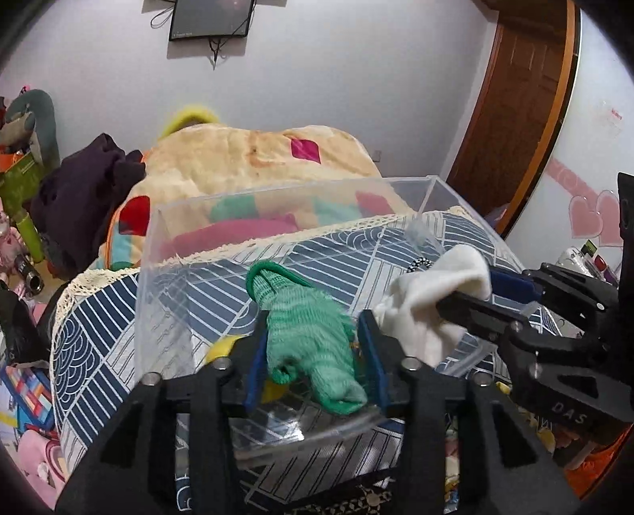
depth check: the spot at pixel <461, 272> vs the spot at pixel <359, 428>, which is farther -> I think the spot at pixel <461, 272>.
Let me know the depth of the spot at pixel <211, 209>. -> 0.164m or so.
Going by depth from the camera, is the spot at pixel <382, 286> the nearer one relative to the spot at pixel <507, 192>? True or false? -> true
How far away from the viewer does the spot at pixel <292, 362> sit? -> Around 0.095m.
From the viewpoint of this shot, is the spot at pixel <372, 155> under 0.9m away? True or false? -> false
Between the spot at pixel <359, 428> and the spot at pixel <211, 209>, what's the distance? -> Straight line: 0.161m.
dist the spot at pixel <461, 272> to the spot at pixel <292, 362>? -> Straight line: 0.103m.
